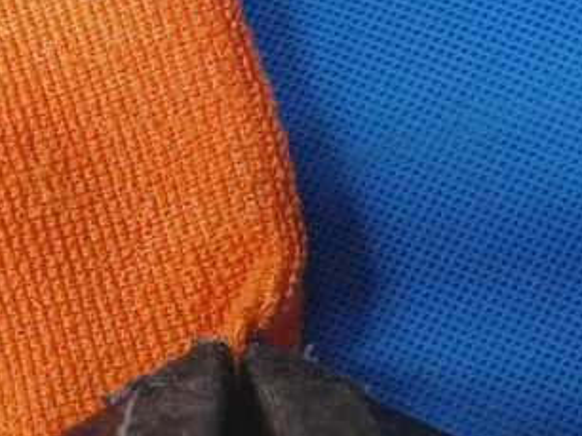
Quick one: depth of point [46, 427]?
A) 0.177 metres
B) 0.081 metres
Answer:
A
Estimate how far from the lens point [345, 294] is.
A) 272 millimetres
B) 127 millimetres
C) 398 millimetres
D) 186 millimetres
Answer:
D
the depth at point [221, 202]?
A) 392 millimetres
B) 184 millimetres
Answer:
B
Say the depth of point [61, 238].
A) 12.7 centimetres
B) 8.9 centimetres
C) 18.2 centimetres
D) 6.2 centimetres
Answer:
C
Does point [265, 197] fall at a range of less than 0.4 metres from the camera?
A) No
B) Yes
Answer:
B
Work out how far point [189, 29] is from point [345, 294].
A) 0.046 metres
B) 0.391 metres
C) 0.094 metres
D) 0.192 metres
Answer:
A
